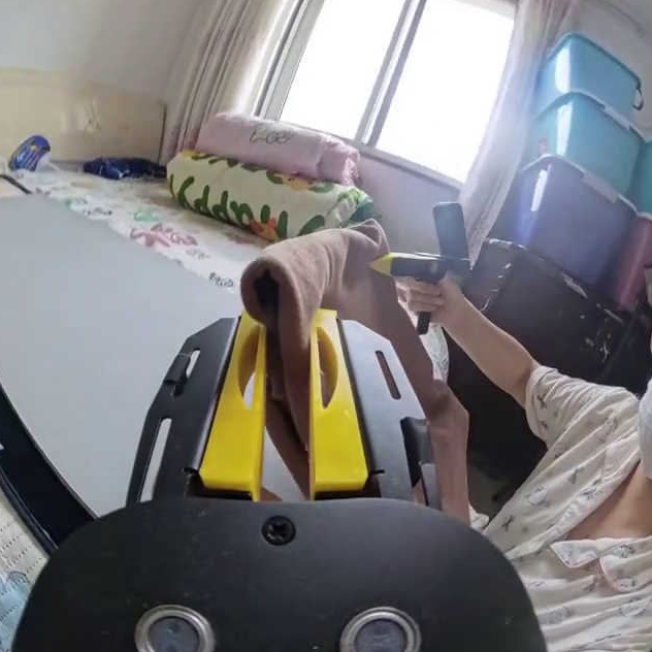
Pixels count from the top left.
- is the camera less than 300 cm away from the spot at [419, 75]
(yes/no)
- Yes.
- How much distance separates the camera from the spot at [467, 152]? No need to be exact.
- About 168 cm.
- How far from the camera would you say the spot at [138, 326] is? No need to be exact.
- About 45 cm.
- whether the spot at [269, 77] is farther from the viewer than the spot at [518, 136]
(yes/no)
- Yes.
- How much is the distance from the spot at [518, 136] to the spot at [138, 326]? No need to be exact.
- About 193 cm.
